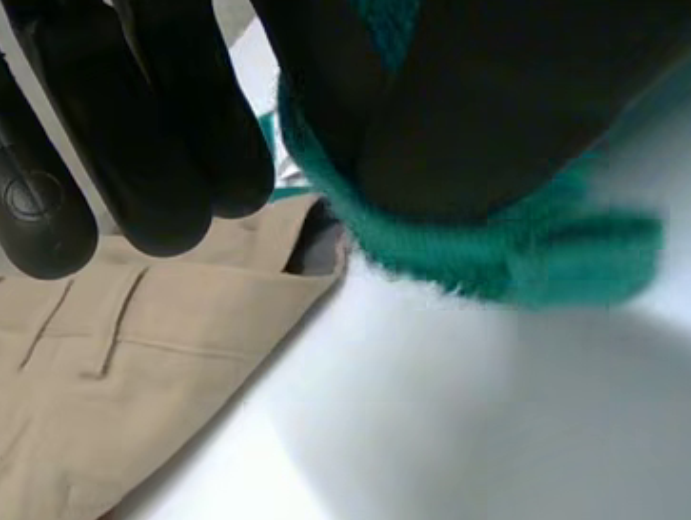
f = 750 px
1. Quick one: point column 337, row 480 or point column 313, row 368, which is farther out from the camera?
point column 313, row 368
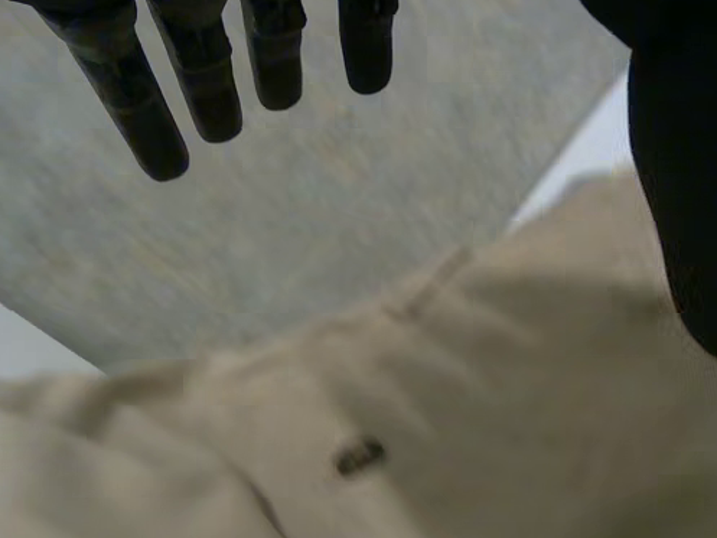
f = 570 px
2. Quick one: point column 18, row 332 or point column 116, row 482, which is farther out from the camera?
point column 18, row 332
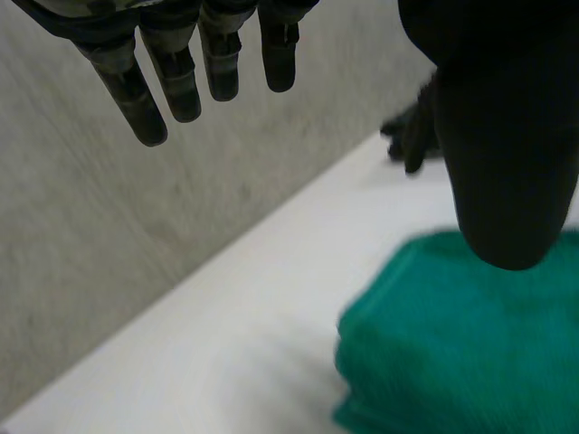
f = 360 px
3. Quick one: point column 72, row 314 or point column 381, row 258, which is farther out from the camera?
point column 72, row 314
